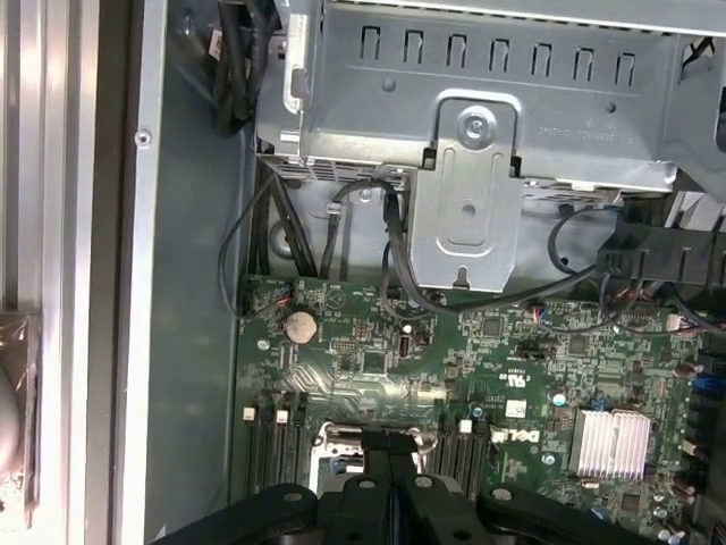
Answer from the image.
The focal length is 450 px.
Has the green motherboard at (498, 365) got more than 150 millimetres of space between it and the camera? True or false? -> true
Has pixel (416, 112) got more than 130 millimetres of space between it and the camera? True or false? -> true
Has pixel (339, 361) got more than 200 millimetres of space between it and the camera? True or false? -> true
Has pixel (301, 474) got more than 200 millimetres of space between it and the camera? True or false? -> true
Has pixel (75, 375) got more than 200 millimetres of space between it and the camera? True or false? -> true
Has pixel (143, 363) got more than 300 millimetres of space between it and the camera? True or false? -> false
